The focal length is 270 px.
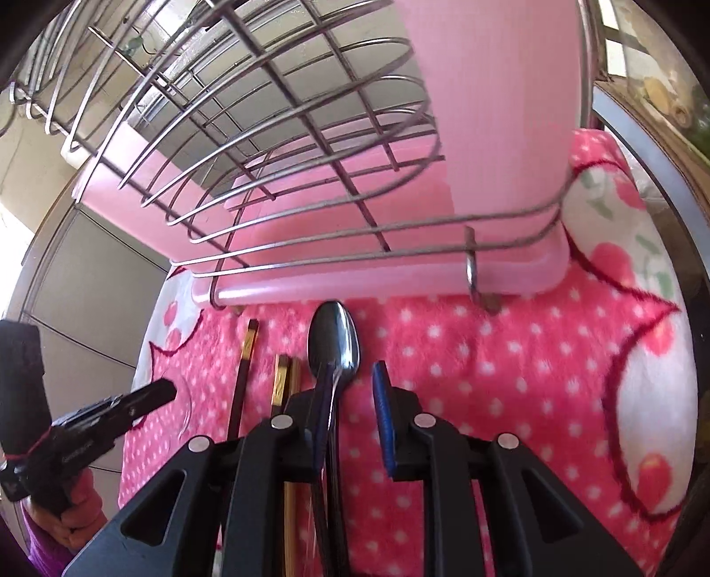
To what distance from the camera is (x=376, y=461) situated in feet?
0.418

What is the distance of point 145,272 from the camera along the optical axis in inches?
28.85

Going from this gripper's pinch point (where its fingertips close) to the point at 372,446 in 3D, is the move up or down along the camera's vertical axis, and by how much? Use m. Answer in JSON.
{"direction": "down", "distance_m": 0.041}

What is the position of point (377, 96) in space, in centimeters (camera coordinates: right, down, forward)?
(6.8, -57.8, 60.7)

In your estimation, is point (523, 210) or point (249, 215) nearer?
point (523, 210)

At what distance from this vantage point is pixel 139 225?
0.455 ft

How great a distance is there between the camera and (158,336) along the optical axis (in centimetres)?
27.2

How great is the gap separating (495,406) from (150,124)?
3.778 ft

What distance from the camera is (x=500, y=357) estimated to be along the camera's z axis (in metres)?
0.124

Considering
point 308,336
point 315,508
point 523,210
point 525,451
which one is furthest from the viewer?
point 308,336

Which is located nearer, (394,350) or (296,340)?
(394,350)

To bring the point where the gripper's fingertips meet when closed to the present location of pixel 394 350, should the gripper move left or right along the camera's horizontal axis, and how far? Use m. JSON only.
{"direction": "right", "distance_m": 0.022}

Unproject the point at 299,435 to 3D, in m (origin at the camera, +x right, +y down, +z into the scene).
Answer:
(-0.017, 0.042, 0.077)

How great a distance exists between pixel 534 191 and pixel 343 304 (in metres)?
0.131

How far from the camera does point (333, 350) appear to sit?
0.518ft

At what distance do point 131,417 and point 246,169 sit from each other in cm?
19.2

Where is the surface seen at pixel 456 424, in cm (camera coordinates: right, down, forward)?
(5.0, 6.0, 11.7)

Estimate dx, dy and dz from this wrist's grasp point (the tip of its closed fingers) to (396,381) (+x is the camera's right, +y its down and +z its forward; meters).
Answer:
(0.022, 0.006, 0.013)

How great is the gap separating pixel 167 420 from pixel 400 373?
0.768ft

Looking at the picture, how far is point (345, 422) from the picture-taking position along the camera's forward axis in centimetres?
14.3

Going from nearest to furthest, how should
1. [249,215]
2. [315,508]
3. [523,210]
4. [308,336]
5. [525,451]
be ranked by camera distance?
[525,451] → [523,210] → [315,508] → [308,336] → [249,215]

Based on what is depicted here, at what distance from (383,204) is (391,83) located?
0.690 m

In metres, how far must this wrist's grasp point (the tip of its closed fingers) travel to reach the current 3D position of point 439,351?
0.047

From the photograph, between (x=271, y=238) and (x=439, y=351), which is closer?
(x=439, y=351)

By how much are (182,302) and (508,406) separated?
1.068 feet

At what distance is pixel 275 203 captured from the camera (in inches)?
7.63

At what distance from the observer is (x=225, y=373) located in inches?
7.68
